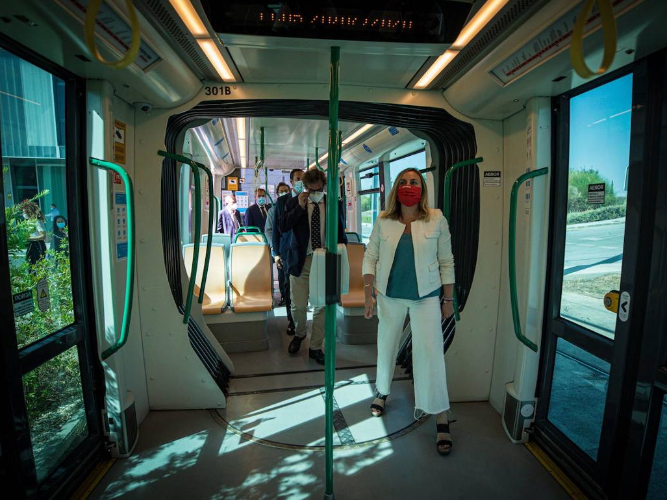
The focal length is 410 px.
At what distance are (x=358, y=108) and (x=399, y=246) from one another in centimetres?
115

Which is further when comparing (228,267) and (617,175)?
(228,267)

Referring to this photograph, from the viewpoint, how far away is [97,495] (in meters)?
2.34

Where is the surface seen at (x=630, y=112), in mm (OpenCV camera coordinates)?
(1502, -697, 1969)

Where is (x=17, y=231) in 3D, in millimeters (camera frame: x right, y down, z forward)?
(-1516, -89, 2084)

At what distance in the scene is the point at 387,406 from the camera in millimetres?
3238

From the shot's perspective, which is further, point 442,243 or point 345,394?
point 345,394

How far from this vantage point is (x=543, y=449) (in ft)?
8.54

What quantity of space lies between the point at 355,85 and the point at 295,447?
8.39ft

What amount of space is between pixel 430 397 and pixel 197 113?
8.49 feet

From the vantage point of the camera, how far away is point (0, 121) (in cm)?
188

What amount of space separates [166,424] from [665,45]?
3.67 metres

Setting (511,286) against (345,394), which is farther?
(345,394)

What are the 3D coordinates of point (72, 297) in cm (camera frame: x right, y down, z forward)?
(-154, 28, 253)

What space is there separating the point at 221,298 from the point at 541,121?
362 cm

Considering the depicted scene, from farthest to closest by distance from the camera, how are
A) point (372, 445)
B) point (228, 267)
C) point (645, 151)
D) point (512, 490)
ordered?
point (228, 267) → point (372, 445) → point (512, 490) → point (645, 151)

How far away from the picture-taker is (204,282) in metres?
3.15

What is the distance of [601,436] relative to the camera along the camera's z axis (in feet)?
7.10

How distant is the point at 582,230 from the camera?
2419 millimetres

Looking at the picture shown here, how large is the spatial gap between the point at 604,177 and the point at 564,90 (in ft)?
1.85

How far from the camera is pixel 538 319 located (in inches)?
102

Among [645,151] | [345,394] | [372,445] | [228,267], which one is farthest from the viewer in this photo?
[228,267]

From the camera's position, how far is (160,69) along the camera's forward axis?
2.40m
